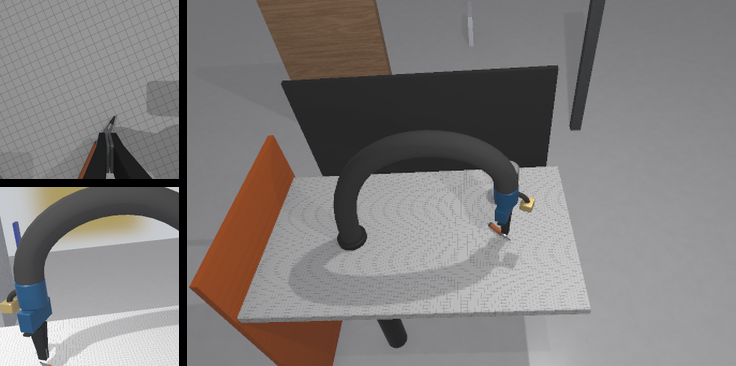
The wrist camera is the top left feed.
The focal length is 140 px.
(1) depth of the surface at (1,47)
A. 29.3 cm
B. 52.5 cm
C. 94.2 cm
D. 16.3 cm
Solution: D.
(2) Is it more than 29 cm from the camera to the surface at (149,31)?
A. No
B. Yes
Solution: A.
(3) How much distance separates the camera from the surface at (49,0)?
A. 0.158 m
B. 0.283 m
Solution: A.
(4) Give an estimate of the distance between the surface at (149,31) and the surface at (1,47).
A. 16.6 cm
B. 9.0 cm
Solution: A.
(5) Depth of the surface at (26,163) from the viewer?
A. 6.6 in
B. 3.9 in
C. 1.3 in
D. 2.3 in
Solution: A.
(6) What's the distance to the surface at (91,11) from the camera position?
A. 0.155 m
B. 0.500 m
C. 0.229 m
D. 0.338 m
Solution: A.
